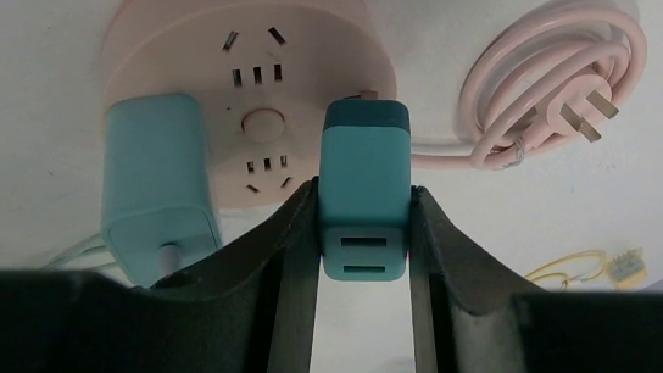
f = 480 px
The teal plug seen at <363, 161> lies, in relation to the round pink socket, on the right side of it in the image.
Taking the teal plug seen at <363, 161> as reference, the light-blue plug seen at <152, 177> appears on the left side in the photo.
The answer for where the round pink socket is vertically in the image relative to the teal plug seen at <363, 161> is up.
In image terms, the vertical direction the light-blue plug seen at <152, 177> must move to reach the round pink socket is up.
